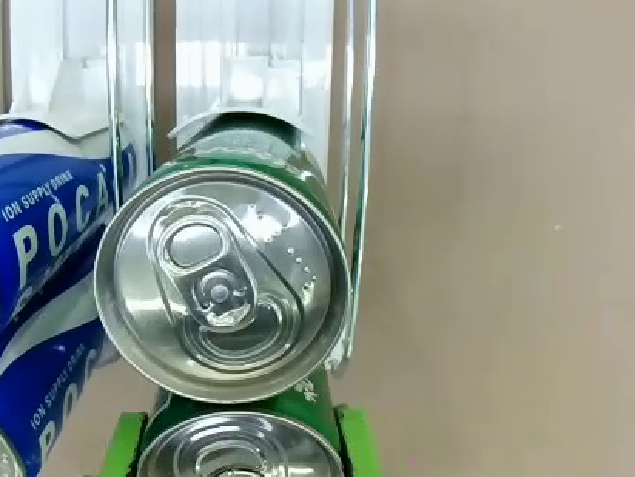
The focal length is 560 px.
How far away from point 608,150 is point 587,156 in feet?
0.040

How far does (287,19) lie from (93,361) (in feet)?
0.505

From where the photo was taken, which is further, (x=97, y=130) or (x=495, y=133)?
(x=495, y=133)

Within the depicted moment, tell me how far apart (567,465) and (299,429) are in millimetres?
280

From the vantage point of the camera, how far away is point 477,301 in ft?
0.886

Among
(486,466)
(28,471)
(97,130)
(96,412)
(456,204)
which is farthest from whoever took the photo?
(486,466)

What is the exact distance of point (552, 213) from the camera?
0.257 m

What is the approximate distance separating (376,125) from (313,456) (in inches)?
6.32

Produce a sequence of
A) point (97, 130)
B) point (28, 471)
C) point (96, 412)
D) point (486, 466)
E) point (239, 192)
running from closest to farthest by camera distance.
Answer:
1. point (239, 192)
2. point (28, 471)
3. point (97, 130)
4. point (96, 412)
5. point (486, 466)

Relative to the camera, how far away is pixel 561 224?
0.259 meters

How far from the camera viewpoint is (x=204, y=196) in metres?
0.100

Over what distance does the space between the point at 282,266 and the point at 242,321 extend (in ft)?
0.042

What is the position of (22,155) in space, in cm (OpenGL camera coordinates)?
(-7.9, 2.3, -13.6)

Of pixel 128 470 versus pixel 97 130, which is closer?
pixel 128 470

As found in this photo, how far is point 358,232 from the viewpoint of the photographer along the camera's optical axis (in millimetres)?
252

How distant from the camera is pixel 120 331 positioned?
101mm

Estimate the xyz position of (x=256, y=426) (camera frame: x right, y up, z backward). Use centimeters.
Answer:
(-1.2, -3.8, -10.9)

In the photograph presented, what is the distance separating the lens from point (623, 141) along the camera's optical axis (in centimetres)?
24.7

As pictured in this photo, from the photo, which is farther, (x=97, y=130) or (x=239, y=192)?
(x=97, y=130)

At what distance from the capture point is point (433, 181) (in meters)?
0.249

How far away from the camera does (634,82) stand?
23.8cm

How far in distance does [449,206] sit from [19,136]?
183 millimetres

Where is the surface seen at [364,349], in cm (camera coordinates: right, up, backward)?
(2.4, -5.5, -27.5)
